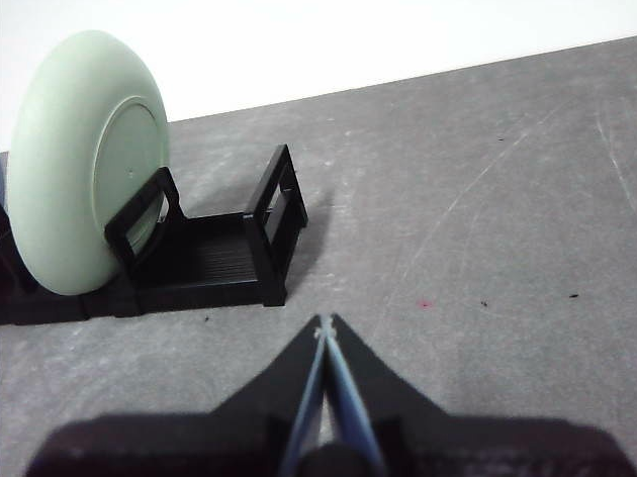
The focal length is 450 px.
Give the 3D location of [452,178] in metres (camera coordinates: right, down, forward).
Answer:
(0.128, -0.057, 0.433)

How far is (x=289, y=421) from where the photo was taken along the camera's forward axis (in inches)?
2.96

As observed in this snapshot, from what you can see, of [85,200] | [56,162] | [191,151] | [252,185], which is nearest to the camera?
[56,162]

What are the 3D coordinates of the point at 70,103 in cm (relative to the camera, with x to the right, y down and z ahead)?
(-14.8, -8.0, 27.5)

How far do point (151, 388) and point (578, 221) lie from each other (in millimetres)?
322

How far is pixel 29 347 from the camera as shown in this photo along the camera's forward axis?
35.9 centimetres

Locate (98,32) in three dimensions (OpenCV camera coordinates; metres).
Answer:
(-0.150, -0.141, 0.315)

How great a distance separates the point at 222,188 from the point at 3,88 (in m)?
0.587

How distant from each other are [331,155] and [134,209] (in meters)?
0.256

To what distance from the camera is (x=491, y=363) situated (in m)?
0.253

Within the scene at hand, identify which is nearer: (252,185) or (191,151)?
(252,185)

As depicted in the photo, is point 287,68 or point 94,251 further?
point 287,68

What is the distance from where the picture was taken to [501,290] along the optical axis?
297 mm

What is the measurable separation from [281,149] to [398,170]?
5.70 inches

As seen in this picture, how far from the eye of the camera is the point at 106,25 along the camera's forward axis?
0.755 metres

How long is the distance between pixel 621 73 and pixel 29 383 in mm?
690

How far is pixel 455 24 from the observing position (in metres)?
0.693

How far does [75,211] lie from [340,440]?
0.255 metres

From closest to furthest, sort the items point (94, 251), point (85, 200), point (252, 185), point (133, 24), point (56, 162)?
point (56, 162), point (85, 200), point (94, 251), point (252, 185), point (133, 24)

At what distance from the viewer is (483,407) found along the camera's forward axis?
0.232 metres

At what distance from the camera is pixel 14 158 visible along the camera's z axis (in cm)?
25.9

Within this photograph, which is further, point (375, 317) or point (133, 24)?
point (133, 24)

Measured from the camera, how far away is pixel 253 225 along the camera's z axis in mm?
299
